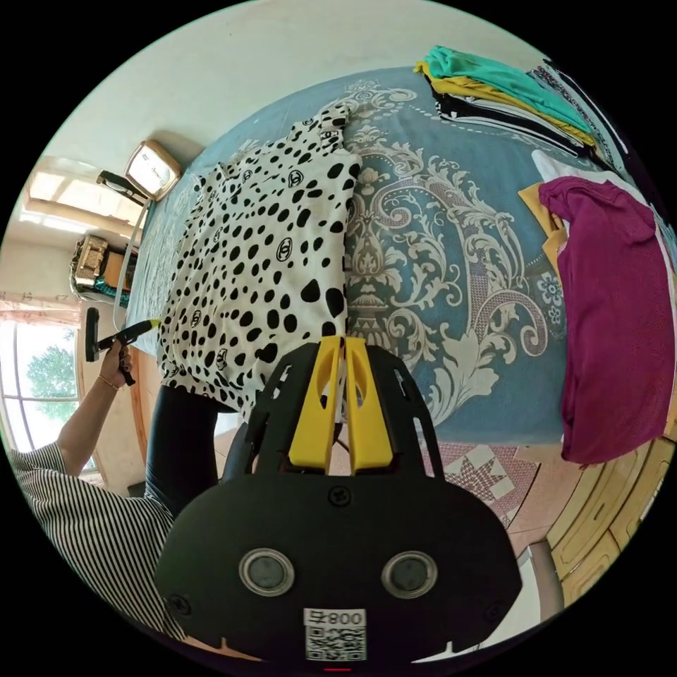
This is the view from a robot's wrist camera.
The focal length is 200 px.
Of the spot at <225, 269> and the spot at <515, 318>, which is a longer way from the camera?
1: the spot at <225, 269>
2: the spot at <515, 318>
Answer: 1
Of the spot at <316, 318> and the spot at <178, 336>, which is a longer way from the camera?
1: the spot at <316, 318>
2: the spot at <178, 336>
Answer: 2
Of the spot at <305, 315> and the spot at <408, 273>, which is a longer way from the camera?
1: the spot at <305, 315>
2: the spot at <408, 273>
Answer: 1
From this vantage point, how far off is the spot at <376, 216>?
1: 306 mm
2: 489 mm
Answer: 1
